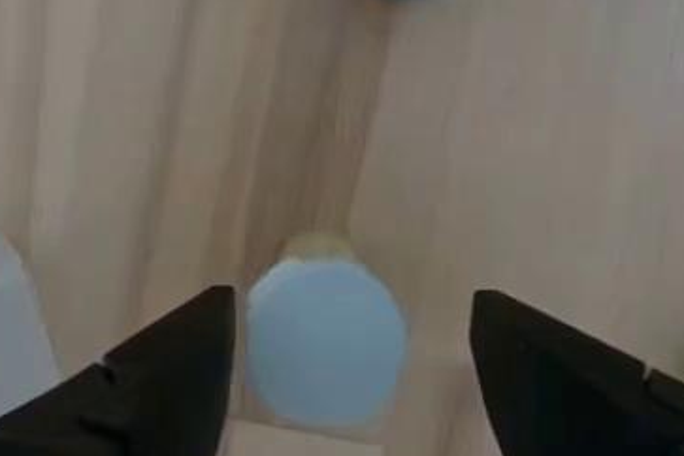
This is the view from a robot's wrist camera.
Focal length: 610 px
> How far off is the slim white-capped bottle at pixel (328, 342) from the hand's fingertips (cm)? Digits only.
1.5
